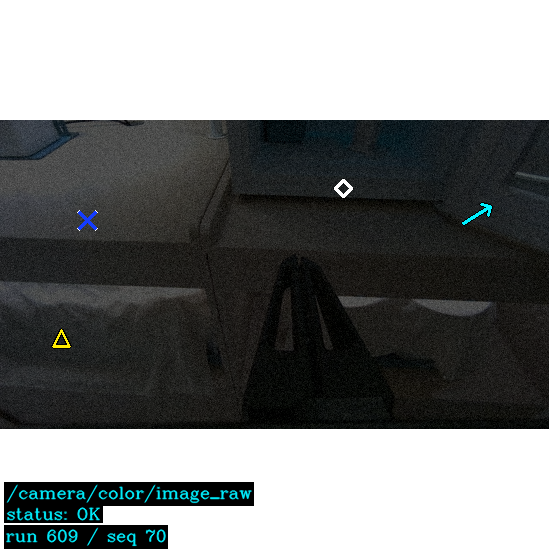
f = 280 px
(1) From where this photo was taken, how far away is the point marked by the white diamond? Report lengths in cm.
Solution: approx. 47.4 cm
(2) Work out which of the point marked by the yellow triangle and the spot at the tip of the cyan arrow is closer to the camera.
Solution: the spot at the tip of the cyan arrow
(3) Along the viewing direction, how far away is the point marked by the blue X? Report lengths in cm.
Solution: approx. 44.9 cm
